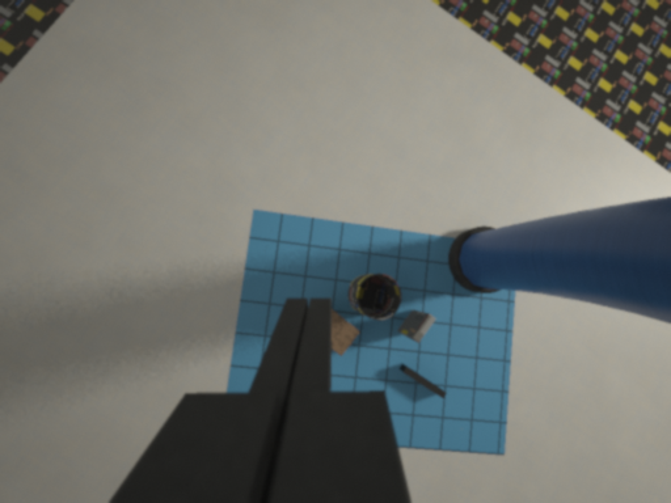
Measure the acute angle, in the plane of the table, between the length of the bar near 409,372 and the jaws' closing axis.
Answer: 34 degrees
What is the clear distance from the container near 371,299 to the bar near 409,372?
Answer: 0.074m
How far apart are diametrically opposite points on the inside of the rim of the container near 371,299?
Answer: 0.049m
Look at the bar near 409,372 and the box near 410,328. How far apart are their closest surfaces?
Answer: 0.036m
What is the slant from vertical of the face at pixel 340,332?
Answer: 90 degrees
